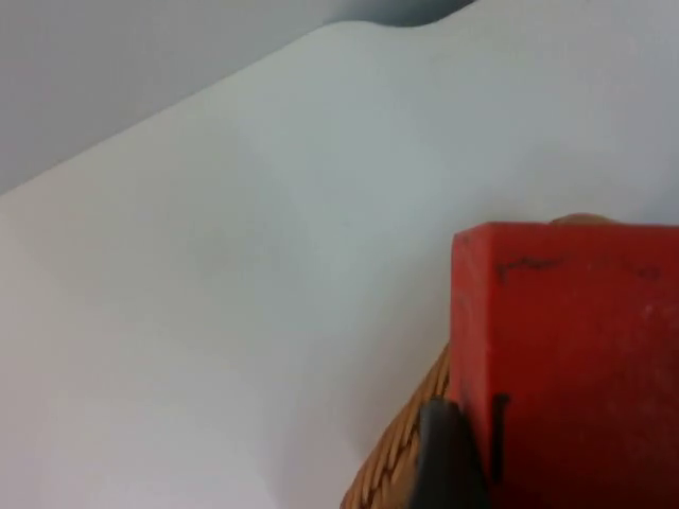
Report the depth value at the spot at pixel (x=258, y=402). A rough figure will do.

332 millimeters

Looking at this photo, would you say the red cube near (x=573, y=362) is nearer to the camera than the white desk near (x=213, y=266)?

Yep

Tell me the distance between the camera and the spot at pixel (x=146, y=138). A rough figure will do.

353 millimeters

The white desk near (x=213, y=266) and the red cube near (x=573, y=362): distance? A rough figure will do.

273 millimeters

